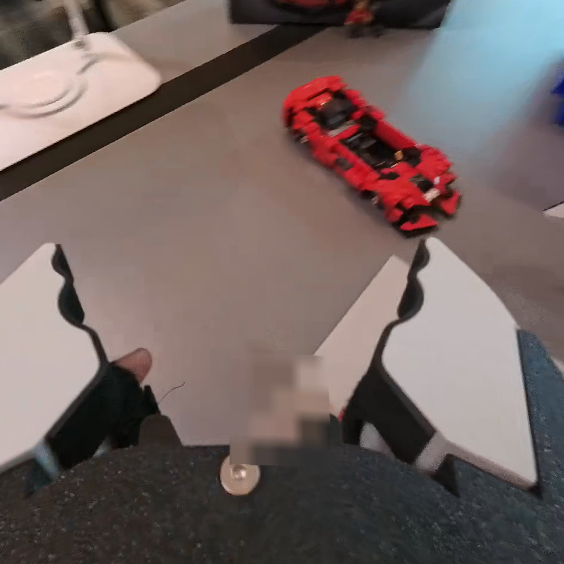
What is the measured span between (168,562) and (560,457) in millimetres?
64

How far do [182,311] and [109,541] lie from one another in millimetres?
194

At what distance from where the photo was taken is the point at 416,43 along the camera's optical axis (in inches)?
14.92

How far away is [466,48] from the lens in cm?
37.8

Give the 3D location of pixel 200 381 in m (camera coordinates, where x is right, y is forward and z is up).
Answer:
(-0.055, 0.214, -0.062)

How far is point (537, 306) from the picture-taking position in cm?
25.0

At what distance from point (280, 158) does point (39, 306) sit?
25.7 centimetres

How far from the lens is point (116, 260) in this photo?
24.3 cm

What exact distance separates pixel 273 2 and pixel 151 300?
1.286ft

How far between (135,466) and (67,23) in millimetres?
2377

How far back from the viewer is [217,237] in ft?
0.844

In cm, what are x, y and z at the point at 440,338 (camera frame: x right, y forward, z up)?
(3.6, 8.4, -1.2)

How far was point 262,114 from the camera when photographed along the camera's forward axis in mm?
319

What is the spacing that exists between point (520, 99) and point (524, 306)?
23.2 cm

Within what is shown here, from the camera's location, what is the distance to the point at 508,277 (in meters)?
0.258

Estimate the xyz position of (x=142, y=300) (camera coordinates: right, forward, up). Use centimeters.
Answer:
(-10.6, 23.2, -1.2)

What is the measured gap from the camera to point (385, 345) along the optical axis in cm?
8.1

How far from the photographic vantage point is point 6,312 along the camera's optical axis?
77mm
